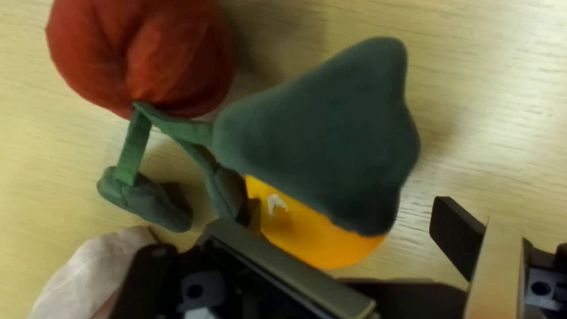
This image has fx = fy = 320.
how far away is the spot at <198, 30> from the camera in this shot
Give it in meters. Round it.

0.13m

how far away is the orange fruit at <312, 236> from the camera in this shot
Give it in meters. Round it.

0.16m

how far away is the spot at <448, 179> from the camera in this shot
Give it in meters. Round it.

0.18m

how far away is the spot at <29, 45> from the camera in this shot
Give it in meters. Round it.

0.22m

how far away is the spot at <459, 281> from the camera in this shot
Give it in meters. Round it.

0.21m

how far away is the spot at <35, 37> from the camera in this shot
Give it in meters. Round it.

0.21m

